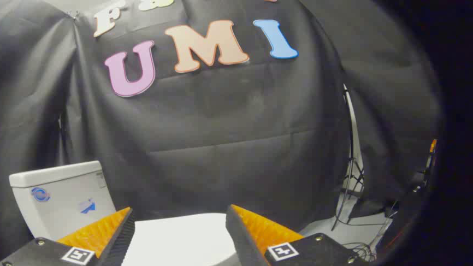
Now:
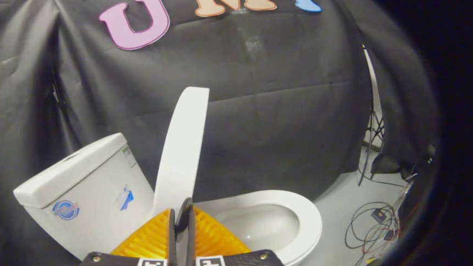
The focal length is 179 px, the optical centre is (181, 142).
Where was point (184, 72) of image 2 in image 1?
[160, 122]
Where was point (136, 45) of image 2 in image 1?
[127, 93]
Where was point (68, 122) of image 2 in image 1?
[64, 148]
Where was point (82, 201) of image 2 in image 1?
[53, 194]
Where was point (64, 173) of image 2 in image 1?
[47, 173]
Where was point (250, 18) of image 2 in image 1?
[222, 72]
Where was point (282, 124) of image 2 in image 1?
[239, 171]
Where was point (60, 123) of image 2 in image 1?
[58, 147]
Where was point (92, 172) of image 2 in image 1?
[65, 180]
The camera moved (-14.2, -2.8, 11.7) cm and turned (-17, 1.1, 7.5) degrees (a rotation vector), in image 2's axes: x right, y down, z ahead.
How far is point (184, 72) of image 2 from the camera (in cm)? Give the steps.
In image 1: (160, 122)
Lens distortion: too large to triangulate
Depth by eye ≈ 57.8 cm
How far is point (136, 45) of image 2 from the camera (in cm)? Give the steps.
In image 1: (127, 93)
Lens distortion: too large to triangulate
Depth by eye ≈ 56.6 cm
